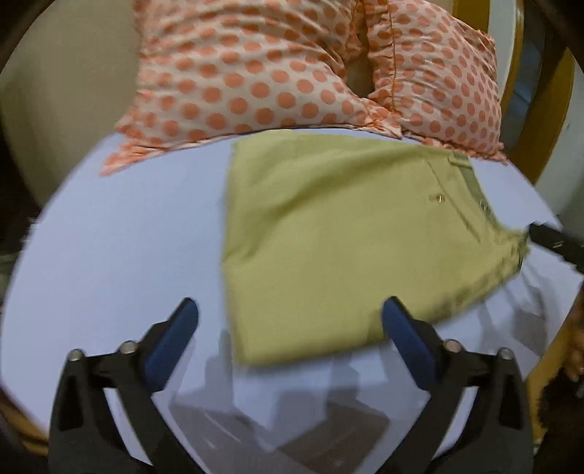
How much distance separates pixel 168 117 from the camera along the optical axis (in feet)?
0.878

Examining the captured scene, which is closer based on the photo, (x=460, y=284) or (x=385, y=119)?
(x=460, y=284)

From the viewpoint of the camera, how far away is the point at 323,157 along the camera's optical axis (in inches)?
8.32

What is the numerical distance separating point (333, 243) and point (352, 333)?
75 millimetres

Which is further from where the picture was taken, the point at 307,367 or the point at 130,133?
the point at 130,133

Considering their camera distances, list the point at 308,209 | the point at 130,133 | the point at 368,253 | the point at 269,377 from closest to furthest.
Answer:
the point at 269,377 < the point at 368,253 < the point at 308,209 < the point at 130,133

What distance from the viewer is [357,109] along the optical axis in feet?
1.123

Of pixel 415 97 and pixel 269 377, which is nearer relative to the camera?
pixel 269 377

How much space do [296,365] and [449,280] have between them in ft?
0.391

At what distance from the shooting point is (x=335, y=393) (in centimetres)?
11.3

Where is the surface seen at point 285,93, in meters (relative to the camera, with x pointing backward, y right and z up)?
(-0.294, -0.008, 0.223)

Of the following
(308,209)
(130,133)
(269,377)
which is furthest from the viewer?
(130,133)

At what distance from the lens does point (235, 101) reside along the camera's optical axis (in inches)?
11.08

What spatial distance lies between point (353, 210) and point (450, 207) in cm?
12.3

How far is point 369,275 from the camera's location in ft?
0.479

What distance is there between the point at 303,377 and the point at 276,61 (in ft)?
1.326

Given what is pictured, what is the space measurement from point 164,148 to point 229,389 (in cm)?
33.4

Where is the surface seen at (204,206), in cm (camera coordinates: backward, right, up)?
(-21.2, -8.7, 3.2)

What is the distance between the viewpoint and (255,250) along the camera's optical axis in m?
0.170

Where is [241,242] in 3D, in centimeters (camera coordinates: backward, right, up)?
(-16.8, -3.8, -0.3)

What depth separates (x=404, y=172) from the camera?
0.228 m

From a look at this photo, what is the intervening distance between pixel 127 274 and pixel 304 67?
0.384m

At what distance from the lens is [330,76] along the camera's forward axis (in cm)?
31.8
